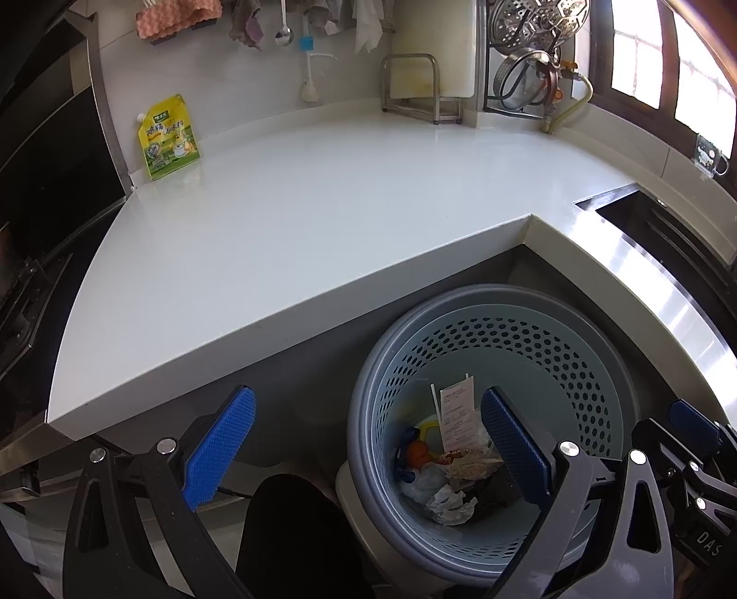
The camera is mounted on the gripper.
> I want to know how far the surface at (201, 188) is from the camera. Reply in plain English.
The distance from the camera to the surface at (201, 188) is 13.1 inches.
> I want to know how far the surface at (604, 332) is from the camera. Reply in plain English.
The distance from the camera to the surface at (604, 332) is 8.2 inches.
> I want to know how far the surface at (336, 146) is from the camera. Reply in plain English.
The distance from the camera to the surface at (336, 146) is 15.5 inches.
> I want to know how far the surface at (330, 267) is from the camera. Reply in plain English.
The distance from the camera to the surface at (330, 267) is 7.4 inches.
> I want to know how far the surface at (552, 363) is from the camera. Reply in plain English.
The distance from the camera to the surface at (552, 363) is 10.8 inches.
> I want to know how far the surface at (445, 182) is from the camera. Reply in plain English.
The distance from the camera to the surface at (445, 182) is 10.9 inches.
